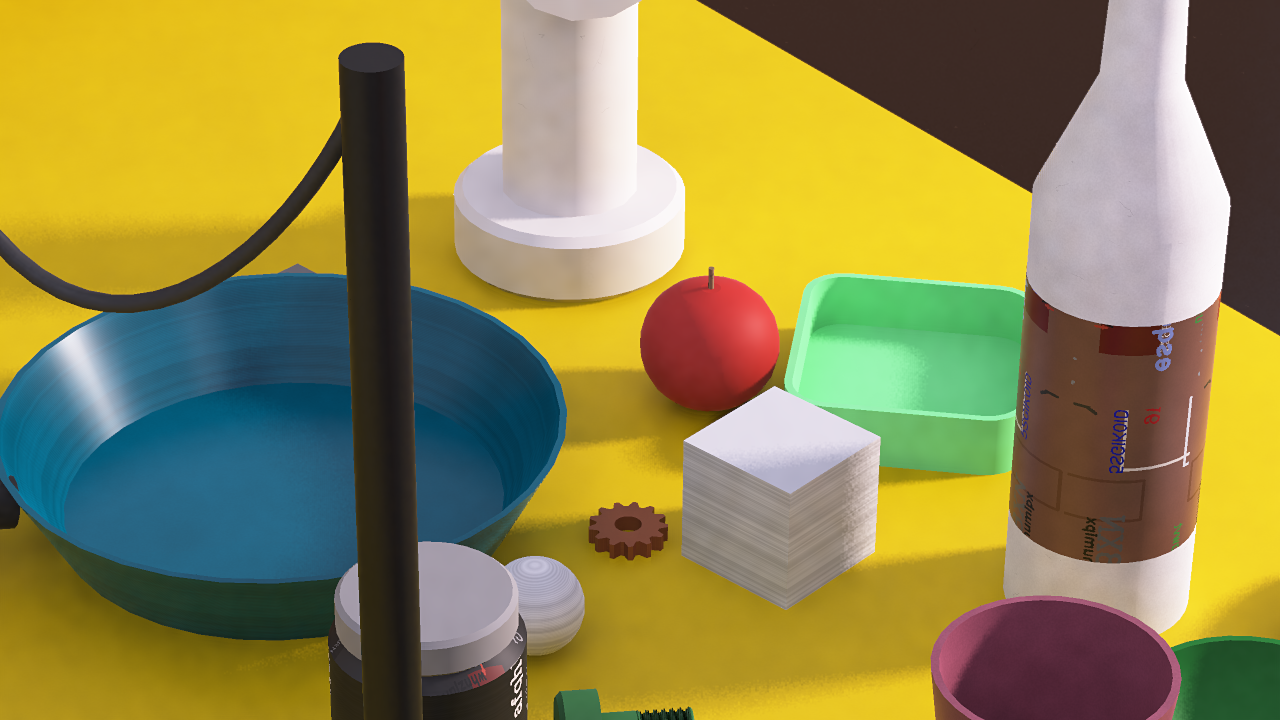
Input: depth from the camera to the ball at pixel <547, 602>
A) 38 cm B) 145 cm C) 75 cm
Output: B
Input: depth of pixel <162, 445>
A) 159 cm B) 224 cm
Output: A
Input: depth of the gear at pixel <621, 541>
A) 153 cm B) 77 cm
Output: A
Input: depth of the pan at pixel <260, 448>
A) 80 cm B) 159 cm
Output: B
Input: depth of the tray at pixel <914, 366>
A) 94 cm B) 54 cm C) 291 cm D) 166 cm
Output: D
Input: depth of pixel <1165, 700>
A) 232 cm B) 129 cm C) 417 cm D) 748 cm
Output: B
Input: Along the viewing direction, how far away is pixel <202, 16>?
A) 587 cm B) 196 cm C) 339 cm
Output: B
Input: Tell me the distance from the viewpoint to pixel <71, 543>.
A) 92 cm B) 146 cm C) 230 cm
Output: B
